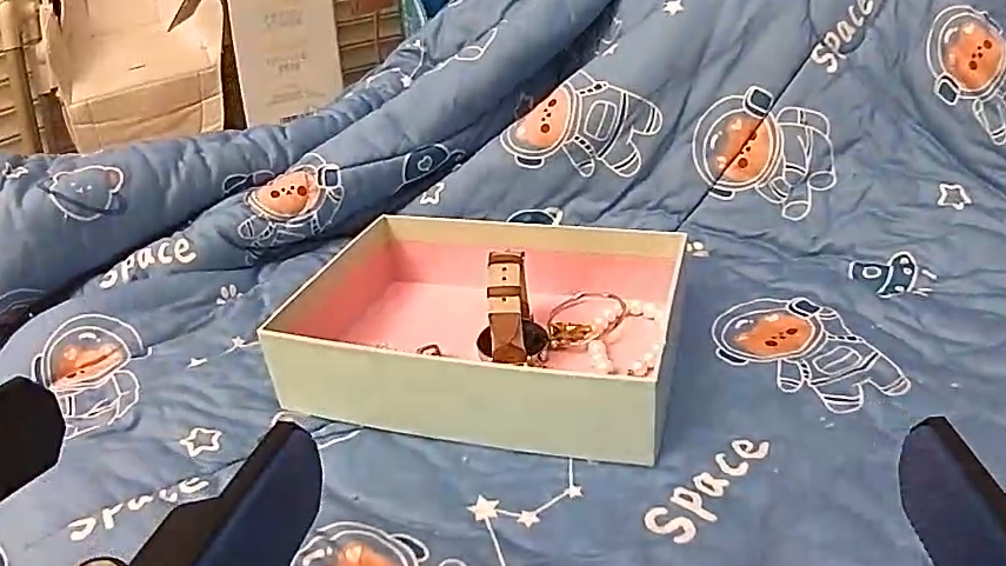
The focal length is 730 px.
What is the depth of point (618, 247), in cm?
43.8
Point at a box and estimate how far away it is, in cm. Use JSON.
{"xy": [467, 385], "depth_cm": 31.2}
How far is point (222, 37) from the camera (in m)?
1.231
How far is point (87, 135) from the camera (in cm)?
107.6
